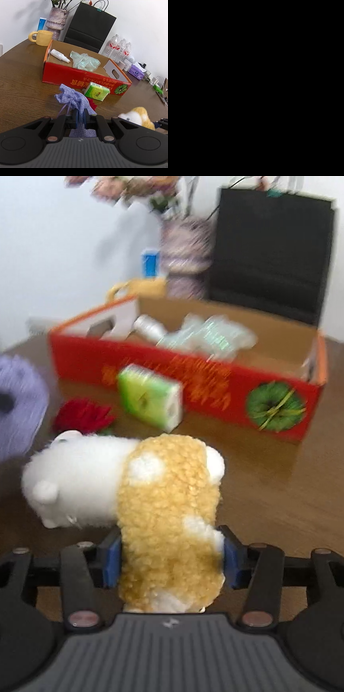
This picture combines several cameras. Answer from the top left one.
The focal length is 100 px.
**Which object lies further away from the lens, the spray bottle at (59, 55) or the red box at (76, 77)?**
spray bottle

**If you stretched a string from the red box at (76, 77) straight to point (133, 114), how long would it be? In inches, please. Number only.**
7.2

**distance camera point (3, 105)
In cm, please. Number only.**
15.9

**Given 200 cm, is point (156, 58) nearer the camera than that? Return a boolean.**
True

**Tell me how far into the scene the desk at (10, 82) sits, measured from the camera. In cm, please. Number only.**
21.5

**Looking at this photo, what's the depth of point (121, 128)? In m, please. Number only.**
0.069

